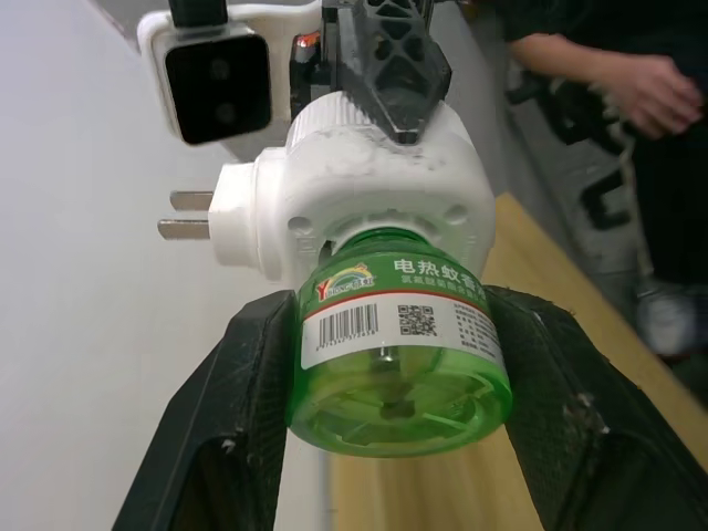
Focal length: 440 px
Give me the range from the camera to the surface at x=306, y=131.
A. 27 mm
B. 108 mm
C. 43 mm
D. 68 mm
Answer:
B
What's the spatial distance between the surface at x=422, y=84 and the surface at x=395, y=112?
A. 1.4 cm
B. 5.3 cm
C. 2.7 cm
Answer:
A
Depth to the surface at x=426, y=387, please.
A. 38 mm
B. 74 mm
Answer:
B
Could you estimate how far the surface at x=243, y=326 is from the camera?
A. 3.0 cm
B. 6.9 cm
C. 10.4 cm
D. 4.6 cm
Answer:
B
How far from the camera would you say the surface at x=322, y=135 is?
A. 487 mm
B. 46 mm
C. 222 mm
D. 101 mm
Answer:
D
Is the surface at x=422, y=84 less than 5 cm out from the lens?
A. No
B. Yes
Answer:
A
